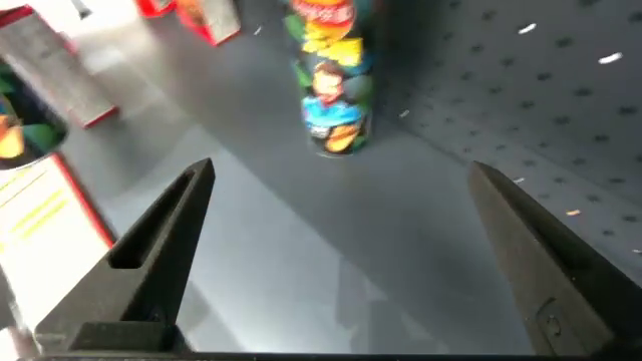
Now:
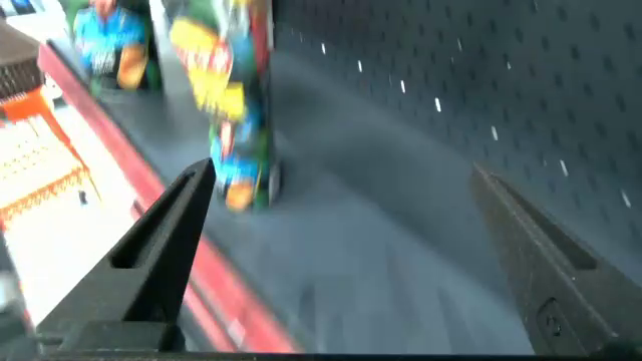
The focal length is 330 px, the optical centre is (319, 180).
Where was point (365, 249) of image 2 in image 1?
[339, 314]
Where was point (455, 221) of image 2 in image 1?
[450, 263]
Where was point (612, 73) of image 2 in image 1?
out of view
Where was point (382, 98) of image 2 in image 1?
hidden
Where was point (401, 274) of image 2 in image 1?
[378, 347]
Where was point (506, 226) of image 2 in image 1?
on the gripper
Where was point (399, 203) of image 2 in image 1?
[383, 242]
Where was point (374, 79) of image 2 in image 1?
hidden
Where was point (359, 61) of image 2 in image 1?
hidden
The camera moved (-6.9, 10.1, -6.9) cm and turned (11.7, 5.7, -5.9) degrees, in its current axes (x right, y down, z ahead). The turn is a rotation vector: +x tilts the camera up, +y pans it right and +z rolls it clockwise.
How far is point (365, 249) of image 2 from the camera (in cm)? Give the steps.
Match in image 1: (339, 314)
Lens distortion: small
Without the rotation = (339, 314) rotated by (-11.7, -5.7, 5.9) degrees = (287, 401)
Parallax in y = 401 − 249 = 152 px
Pixels from centre = 401 − 180 = 221 px
Depth = (focal length × move down − pixels from centre × move ahead) ÷ parallax = (330 × 10.1 − 221 × (-6.9)) ÷ 152 = (3333 − (-1524.9)) ÷ 152 = 4857.9 ÷ 152 = 32.0 cm
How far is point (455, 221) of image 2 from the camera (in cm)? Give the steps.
Match in image 1: (450, 263)
Lens distortion: small
Without the rotation = (450, 263) rotated by (-11.7, -5.7, 5.9) degrees = (409, 348)
Parallax in y = 348 − 221 = 127 px
Pixels from centre = 348 − 180 = 168 px
Depth = (focal length × move down − pixels from centre × move ahead) ÷ parallax = (330 × 10.1 − 168 × (-6.9)) ÷ 127 = (3333 − (-1159.2)) ÷ 127 = 4492.2 ÷ 127 = 35.4 cm
